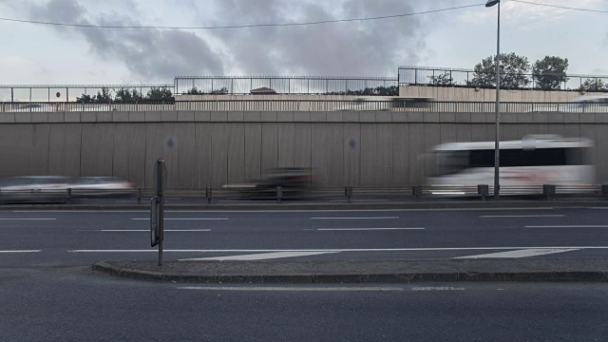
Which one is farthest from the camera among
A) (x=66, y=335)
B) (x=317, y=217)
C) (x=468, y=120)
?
(x=468, y=120)

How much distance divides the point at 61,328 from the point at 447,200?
20017 mm

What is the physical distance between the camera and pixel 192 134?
1198 inches

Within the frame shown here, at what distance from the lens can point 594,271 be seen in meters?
7.25

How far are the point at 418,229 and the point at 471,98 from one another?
30062 mm

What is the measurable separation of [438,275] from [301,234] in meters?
6.38

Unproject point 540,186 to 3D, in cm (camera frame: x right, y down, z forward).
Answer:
(1086, 72, 2298)

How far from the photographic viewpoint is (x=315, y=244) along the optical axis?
11.4 metres

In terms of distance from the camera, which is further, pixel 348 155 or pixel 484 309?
pixel 348 155

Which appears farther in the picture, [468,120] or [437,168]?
[468,120]

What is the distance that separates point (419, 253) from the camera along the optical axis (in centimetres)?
1009

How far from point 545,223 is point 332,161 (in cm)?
1646

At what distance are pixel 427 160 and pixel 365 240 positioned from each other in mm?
17667

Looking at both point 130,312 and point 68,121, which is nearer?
point 130,312

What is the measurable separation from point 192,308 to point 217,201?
60.4 feet

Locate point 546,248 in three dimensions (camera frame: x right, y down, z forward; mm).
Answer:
(5006, 1597, 10305)

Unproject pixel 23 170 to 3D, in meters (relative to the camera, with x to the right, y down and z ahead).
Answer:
(-17.35, -0.03, 30.88)

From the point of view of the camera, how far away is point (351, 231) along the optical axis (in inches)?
545

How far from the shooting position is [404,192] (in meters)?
26.5

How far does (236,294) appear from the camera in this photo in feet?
21.9

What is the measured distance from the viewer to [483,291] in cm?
673

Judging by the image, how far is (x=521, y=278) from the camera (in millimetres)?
7223

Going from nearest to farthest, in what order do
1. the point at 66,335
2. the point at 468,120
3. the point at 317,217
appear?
the point at 66,335
the point at 317,217
the point at 468,120
